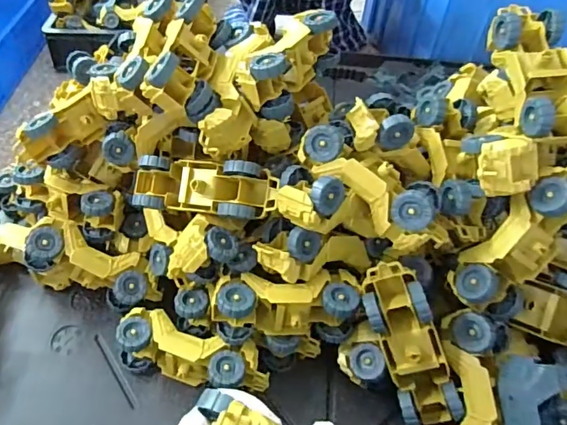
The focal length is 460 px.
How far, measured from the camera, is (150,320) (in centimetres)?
52.4

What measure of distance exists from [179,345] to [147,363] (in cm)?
6.2

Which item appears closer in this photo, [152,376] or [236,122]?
[236,122]

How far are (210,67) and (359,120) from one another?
6.96 inches

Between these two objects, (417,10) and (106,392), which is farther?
(417,10)

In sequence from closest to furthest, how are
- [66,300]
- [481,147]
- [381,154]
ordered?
1. [481,147]
2. [381,154]
3. [66,300]

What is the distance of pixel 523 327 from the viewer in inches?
21.48

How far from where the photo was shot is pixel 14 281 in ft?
1.975

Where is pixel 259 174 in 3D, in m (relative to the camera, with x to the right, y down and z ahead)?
(-0.027, -0.043, 0.501)

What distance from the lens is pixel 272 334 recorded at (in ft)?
1.715

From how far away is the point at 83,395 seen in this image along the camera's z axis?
51.8 centimetres

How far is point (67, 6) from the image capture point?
1088mm

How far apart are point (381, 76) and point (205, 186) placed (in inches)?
23.58

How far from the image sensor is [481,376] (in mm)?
484

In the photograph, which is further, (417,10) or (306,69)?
(417,10)

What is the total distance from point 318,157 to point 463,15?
2.369 feet

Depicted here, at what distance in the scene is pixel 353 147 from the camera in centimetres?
52.3

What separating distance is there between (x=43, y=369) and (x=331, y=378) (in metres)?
0.337

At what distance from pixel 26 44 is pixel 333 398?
1135 millimetres

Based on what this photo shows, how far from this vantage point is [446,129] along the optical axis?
0.581 metres

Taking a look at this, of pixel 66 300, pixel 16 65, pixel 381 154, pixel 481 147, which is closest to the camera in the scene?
pixel 481 147

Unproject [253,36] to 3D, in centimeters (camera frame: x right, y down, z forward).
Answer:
(-3.6, -20.7, 52.6)

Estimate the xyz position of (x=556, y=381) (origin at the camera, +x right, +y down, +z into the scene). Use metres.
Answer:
(0.245, 0.152, 0.457)
